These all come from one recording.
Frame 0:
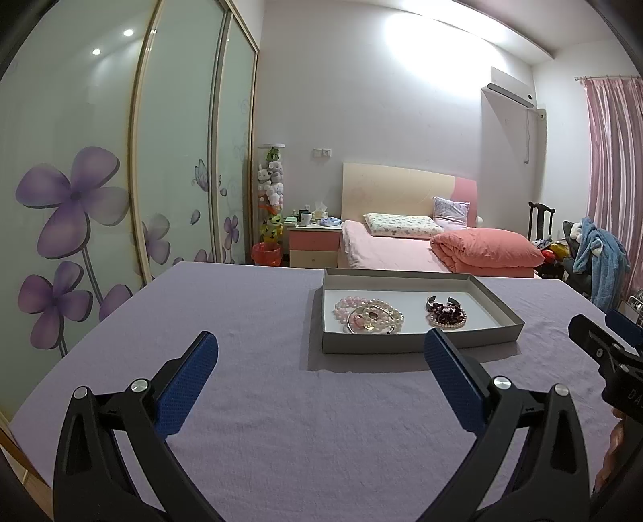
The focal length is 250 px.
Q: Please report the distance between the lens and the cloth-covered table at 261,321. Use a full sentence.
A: The distance between the camera and the cloth-covered table at 261,321 comes out to 0.36 m.
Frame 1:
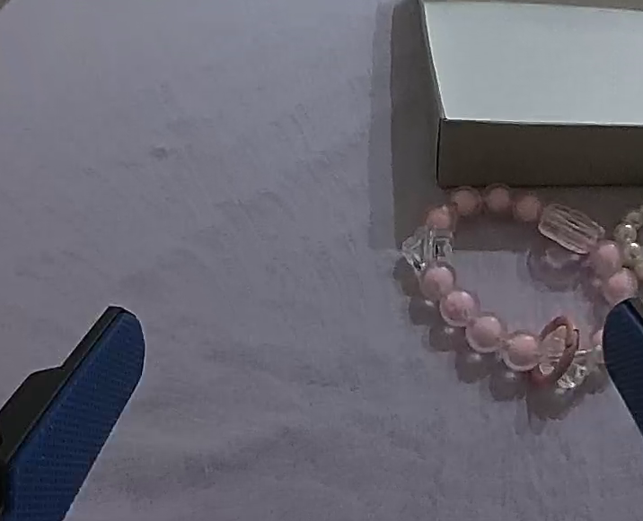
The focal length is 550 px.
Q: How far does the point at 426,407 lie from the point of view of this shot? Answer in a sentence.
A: The point at 426,407 lies at roughly 0.16 m from the camera.
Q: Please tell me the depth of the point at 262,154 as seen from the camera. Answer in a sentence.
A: The distance from the camera to the point at 262,154 is 0.25 m.
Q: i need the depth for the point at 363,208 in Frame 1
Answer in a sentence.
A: Measured from the camera, the point at 363,208 in Frame 1 is 0.22 m away.
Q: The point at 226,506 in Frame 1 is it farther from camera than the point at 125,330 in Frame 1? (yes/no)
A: Yes
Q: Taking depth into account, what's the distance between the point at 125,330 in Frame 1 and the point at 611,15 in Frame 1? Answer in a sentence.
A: The distance of the point at 125,330 in Frame 1 from the point at 611,15 in Frame 1 is about 0.36 m.
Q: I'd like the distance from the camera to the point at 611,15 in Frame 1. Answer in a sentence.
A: Seen from the camera, the point at 611,15 in Frame 1 lies at a depth of 0.31 m.
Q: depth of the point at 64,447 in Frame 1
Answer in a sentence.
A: Relative to the camera, the point at 64,447 in Frame 1 sits at a depth of 0.08 m.
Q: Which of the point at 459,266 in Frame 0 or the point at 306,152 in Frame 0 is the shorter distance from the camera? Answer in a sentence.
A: Looking at the point at 459,266 in Frame 0 and the point at 306,152 in Frame 0, what sits nearer the lens is the point at 459,266 in Frame 0.
